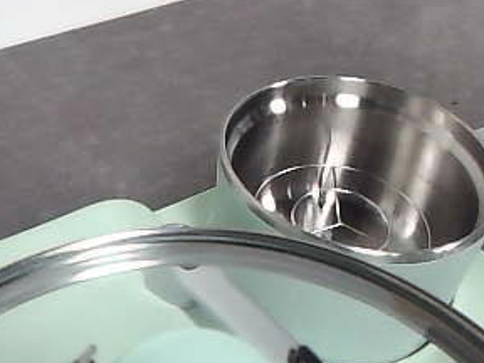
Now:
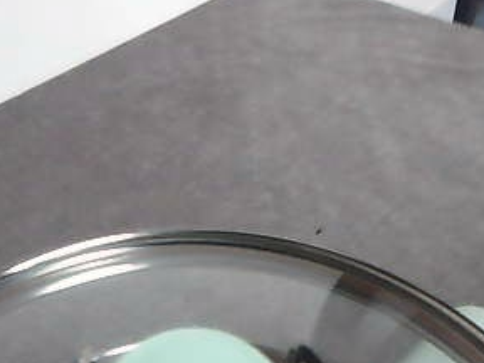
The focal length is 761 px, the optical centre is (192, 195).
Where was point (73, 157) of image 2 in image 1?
[288, 27]
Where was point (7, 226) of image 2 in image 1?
[241, 60]
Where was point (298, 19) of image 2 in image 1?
out of view
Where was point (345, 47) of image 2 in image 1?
out of view
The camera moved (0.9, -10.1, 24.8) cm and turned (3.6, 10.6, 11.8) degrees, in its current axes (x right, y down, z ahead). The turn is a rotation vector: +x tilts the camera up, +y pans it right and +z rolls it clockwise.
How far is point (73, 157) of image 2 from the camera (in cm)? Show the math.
Same point in image 1: (288, 27)
Lens distortion: small
Without the rotation = (288, 27) rotated by (-3.6, -10.6, -11.8) degrees = (116, 75)
Disparity in y = 75 − 157 = -82 px
Pixels from centre = 75 − 195 = -120 px
Depth = (focal length × move down − pixels from centre × move ahead) / disparity = (761 × (-10.1) − (-120) × 24.8) / (-82) = (-7686.1 − (-2976)) / (-82) = -4710.1 / (-82) = 57.4 cm
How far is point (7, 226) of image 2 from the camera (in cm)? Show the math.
Same point in image 1: (241, 60)
Lens distortion: small
Without the rotation = (241, 60) rotated by (-3.6, -10.6, -11.8) degrees = (77, 115)
Disparity in y = 115 − 226 = -111 px
Pixels from centre = 115 − 195 = -80 px
Depth = (focal length × move down − pixels from centre × move ahead) / disparity = (761 × (-10.1) − (-80) × 24.8) / (-111) = (-7686.1 − (-1984)) / (-111) = -5702.1 / (-111) = 51.4 cm
